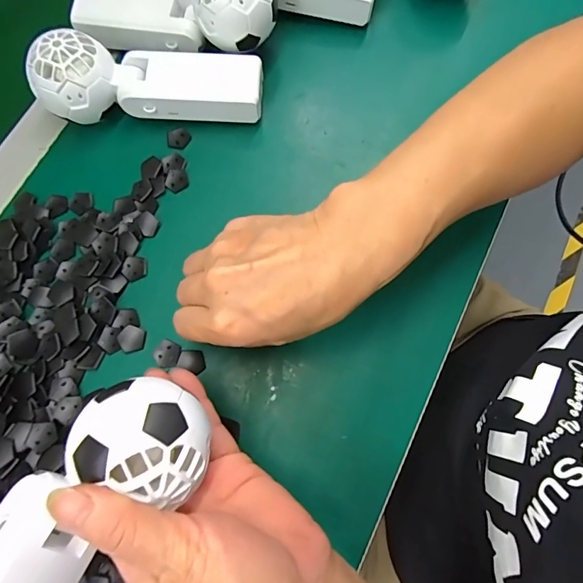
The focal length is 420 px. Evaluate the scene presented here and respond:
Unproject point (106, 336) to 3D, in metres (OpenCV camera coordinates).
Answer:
(-0.130, 0.032, 0.292)

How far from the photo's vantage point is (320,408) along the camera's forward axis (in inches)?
11.07

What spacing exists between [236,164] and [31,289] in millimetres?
179

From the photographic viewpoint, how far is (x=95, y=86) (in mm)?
308

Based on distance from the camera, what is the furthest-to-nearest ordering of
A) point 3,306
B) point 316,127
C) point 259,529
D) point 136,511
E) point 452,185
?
point 316,127 → point 3,306 → point 452,185 → point 259,529 → point 136,511

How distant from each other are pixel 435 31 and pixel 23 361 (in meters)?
0.42

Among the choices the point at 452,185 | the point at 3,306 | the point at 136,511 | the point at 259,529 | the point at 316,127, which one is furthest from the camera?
the point at 316,127

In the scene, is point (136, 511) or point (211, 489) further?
point (211, 489)

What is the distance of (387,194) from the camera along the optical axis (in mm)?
209

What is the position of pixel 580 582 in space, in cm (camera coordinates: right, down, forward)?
(10.6, 10.7, 15.3)

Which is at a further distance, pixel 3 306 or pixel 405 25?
pixel 405 25

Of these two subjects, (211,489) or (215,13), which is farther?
(215,13)

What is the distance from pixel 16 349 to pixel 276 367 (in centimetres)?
18.0

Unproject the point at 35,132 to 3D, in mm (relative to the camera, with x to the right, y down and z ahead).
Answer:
(-210, -130, 341)

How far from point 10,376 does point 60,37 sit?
0.786 ft

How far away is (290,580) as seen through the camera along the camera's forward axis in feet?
0.55

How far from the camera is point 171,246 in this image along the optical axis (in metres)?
0.32

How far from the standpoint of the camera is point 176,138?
336 mm

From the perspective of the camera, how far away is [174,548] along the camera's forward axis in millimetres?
161

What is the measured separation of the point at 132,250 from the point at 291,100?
180 mm

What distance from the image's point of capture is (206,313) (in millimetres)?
223

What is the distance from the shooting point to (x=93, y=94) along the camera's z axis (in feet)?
1.02

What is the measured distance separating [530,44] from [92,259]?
316 millimetres
